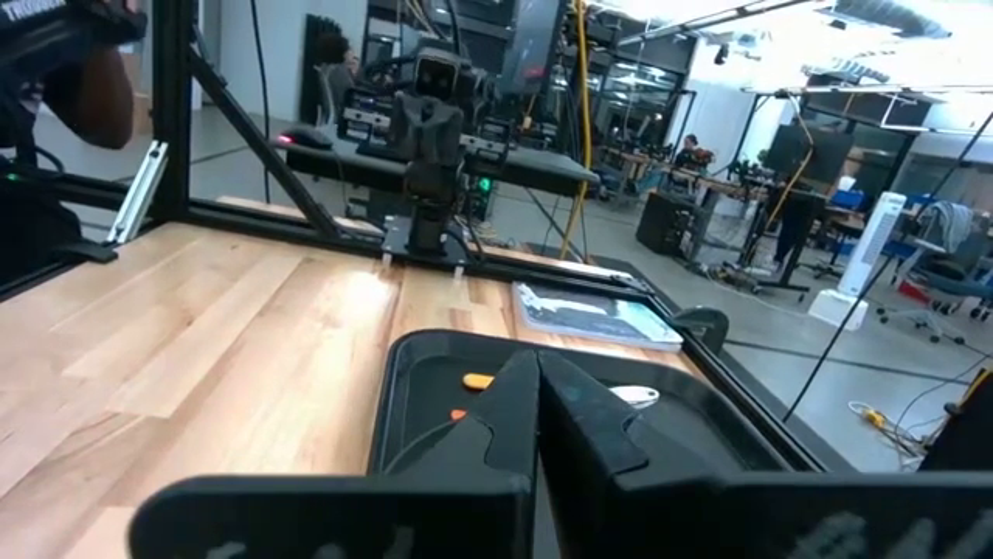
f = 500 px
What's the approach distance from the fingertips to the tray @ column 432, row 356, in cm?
37.5
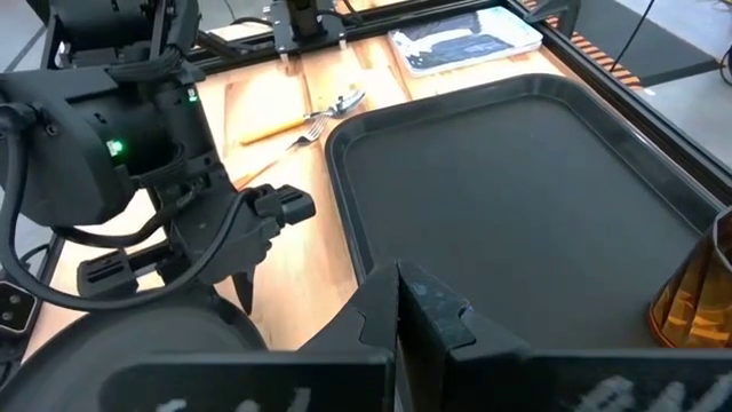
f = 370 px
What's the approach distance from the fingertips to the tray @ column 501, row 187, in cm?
32.3
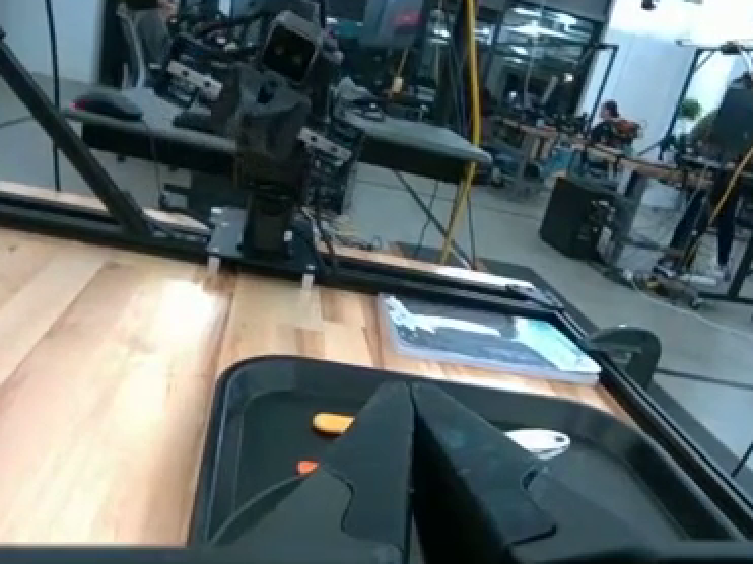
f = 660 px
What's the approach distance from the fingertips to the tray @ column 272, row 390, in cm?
37.5
